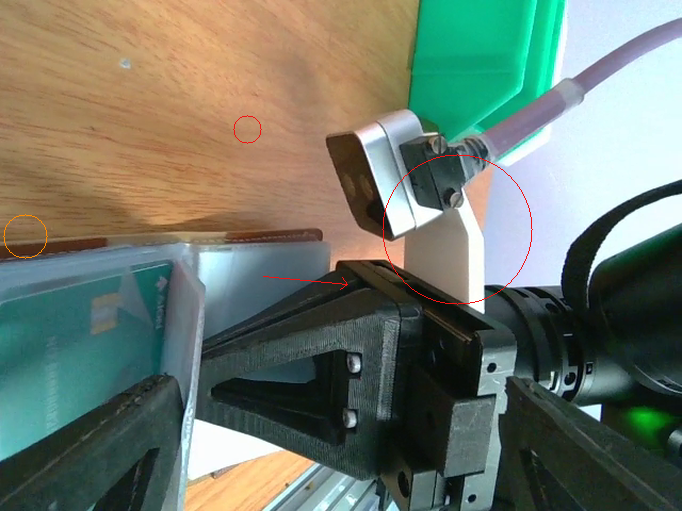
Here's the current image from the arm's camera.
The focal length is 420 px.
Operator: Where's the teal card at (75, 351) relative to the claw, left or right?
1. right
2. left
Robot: 2.
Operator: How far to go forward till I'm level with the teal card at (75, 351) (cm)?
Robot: 1.9 centimeters
